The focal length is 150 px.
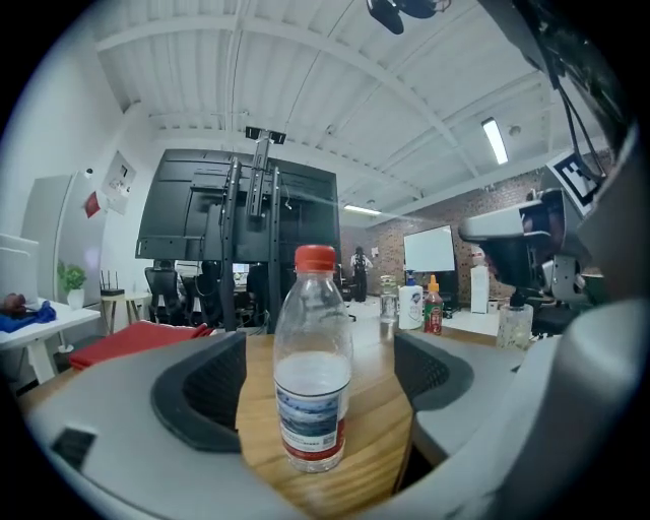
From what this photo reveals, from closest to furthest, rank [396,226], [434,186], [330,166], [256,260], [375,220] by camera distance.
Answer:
[256,260], [330,166], [434,186], [396,226], [375,220]

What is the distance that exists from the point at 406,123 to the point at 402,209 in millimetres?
3043

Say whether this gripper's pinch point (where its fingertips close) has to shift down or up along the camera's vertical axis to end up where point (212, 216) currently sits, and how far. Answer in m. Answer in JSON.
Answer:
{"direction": "up", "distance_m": 0.266}

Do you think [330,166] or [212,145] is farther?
[330,166]

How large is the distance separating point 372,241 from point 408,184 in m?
2.561

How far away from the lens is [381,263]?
5132 millimetres

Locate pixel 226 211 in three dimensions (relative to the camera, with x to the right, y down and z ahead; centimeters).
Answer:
(-45.6, -21.2, 62.9)

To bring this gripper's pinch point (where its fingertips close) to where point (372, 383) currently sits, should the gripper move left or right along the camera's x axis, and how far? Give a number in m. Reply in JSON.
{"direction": "right", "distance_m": 0.079}

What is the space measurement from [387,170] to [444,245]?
6.635ft

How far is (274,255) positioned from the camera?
2.324 ft

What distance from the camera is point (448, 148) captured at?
2021mm

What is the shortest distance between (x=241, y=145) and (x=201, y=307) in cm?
231.7

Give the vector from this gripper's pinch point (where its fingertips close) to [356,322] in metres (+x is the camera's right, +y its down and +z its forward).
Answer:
(0.122, 0.211, 0.472)

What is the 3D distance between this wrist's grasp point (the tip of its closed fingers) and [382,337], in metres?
0.404

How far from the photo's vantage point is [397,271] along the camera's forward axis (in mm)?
4515

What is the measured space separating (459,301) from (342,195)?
4063mm

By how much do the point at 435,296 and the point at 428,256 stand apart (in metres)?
3.339

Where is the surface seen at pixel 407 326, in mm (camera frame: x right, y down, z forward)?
(283, 238, 459)

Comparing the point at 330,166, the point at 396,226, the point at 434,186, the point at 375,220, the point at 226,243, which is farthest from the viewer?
the point at 375,220

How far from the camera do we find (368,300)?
180.95 inches

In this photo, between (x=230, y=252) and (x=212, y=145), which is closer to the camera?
(x=230, y=252)

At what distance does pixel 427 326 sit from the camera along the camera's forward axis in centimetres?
39.4

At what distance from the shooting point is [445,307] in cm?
258.5

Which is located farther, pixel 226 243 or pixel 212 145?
pixel 212 145

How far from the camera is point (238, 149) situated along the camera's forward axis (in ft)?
6.869

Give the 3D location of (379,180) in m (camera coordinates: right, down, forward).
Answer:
(1.179, -1.664, 3.001)

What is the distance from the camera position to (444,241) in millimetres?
2721
